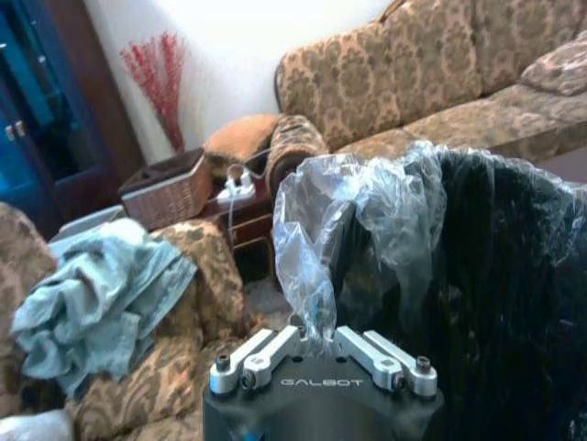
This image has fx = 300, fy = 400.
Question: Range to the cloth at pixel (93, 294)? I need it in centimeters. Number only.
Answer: 82.6

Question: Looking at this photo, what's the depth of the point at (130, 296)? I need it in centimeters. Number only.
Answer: 87.3

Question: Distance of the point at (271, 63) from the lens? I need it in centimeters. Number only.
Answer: 216.3

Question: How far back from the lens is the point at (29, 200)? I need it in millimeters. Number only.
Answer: 1942

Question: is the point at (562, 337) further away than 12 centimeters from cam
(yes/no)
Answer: Yes.

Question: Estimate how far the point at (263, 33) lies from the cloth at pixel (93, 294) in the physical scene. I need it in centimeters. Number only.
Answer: 174.7

